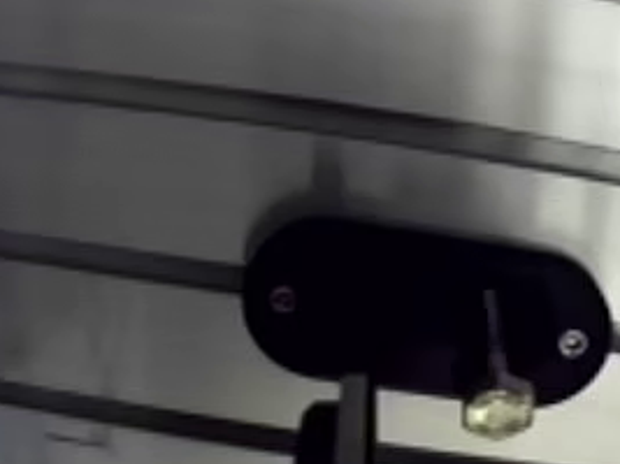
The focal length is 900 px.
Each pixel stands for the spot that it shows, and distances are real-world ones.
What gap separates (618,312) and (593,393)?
0.088 ft

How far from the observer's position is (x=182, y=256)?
0.259 metres

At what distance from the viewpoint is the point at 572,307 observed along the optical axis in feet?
0.772

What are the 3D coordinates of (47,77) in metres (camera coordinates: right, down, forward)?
(-0.076, -0.045, 0.247)

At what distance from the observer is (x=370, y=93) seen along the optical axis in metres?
0.235

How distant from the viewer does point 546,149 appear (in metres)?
0.241

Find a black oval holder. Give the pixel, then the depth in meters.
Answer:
[330, 295], 0.241 meters

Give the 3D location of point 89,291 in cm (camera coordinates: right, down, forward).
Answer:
(-6.6, 1.7, 25.9)

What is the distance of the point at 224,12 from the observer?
232mm

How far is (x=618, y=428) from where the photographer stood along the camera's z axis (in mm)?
257

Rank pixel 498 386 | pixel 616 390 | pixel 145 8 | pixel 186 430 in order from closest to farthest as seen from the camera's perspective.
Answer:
pixel 498 386, pixel 145 8, pixel 616 390, pixel 186 430

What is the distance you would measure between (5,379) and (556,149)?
0.595 feet

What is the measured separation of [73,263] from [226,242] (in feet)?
0.160

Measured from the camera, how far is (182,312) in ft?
0.849

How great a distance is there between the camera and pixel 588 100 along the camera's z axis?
0.230m

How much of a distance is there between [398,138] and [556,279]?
0.058 m

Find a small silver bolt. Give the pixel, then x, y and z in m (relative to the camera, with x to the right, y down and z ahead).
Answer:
(495, 386), at (0.043, 0.036, 0.201)

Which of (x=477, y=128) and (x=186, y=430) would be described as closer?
(x=477, y=128)

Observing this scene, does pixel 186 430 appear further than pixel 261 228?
Yes
